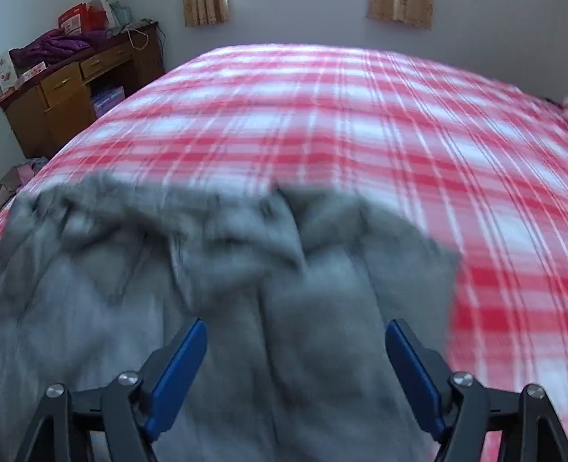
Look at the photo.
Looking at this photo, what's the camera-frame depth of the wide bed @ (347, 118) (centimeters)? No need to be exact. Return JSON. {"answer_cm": 40}
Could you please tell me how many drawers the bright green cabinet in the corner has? The cabinet is brown, not green.
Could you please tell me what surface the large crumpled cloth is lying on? It is lying on a bed with a red and white patterned cover.
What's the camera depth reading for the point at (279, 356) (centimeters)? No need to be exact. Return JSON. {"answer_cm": 14}
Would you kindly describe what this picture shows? A two-fingered gripper is held over a crumpled grey cloth spread on a red and white bed, with a wooden drawer unit in the far left corner.
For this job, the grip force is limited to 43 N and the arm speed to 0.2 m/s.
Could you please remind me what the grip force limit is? The grip force limit is 43 N.
